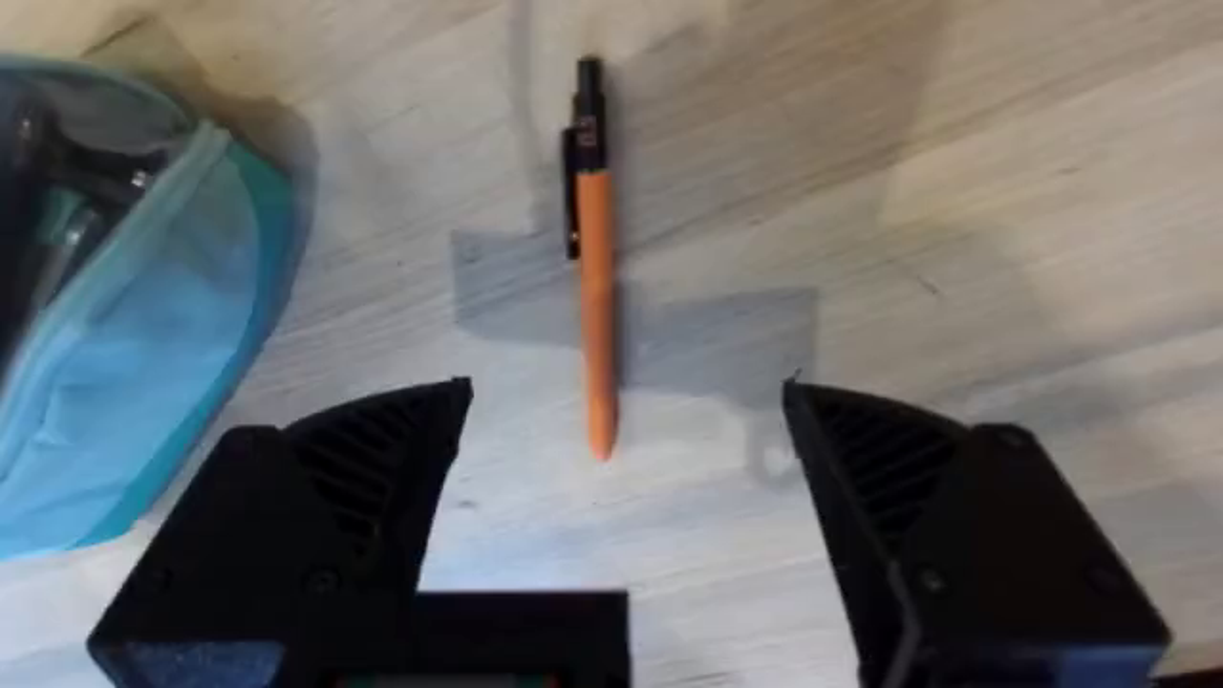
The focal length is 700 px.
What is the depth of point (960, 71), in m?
0.20
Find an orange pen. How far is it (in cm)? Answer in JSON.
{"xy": [587, 178], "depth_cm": 22.2}
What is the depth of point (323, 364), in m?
0.28
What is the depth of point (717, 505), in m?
0.28
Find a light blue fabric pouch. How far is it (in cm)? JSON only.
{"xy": [138, 346], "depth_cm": 19.3}
